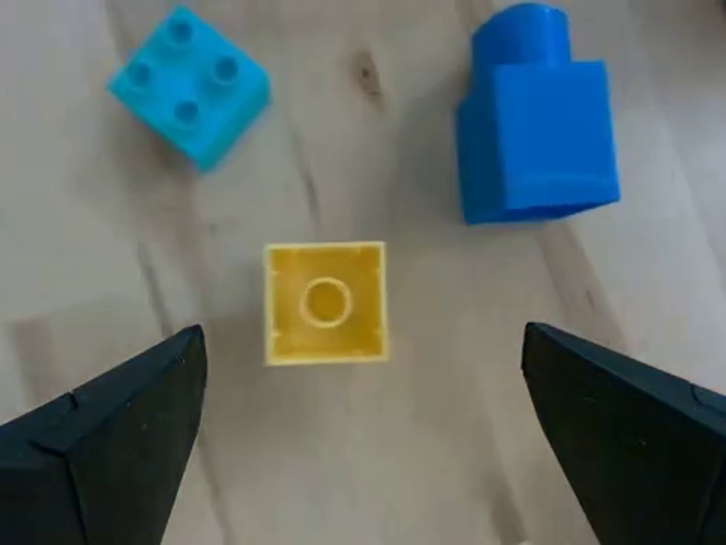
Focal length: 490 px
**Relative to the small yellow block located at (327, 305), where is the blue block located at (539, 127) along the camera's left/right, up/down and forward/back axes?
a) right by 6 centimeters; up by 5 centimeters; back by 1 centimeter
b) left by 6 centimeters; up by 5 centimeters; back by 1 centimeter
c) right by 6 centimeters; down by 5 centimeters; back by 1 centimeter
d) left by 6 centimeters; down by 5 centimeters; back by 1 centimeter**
a

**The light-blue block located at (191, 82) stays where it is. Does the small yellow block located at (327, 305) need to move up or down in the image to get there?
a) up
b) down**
a

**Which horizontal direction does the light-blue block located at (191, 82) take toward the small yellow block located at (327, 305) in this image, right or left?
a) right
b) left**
a

